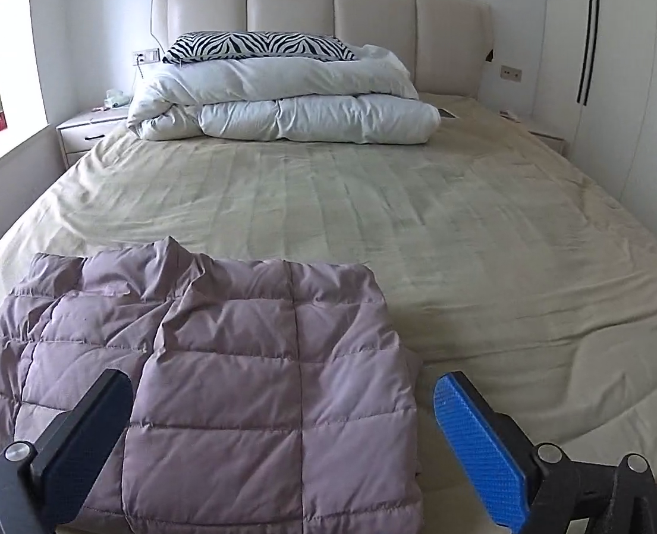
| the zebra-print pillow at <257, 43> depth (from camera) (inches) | 37.5 |
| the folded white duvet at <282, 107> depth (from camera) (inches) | 39.5 |
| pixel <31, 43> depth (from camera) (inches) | 46.9 |
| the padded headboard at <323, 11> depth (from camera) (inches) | 62.2 |
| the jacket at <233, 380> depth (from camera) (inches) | 11.2 |
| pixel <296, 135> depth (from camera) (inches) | 40.8 |
